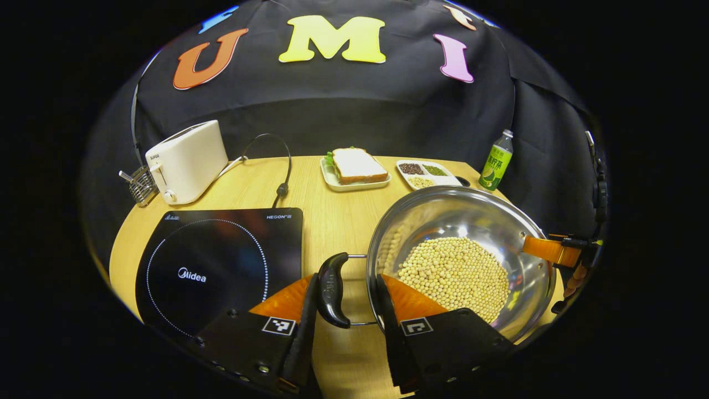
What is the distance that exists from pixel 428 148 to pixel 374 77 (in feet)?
1.123

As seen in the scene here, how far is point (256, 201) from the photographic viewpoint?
0.984ft

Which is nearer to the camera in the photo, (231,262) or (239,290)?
(239,290)

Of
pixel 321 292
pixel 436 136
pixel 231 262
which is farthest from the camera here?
pixel 436 136

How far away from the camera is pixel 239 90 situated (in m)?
0.364

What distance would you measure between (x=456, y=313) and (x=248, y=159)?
23.00 inches

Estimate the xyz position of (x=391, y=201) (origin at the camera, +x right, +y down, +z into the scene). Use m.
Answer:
(0.072, 0.000, 0.328)

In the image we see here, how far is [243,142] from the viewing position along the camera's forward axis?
48.7 cm

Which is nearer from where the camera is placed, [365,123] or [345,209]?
[345,209]

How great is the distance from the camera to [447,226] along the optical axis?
231 millimetres

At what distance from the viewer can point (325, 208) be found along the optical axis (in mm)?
298

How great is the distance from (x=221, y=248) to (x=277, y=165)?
0.321 meters

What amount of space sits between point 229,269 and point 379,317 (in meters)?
0.157

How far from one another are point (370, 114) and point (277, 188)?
0.393 m

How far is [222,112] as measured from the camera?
0.392 meters

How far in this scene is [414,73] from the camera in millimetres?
415

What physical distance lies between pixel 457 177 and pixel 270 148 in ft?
1.908

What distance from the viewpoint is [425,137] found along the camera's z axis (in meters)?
0.556

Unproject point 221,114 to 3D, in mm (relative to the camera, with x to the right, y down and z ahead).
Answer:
(-437, -331, 394)

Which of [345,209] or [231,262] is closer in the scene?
[231,262]

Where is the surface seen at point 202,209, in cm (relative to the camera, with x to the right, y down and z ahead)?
(-30.5, 1.6, 26.1)

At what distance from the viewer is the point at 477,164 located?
0.609m

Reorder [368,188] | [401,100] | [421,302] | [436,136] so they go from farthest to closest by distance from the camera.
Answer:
[436,136]
[401,100]
[368,188]
[421,302]
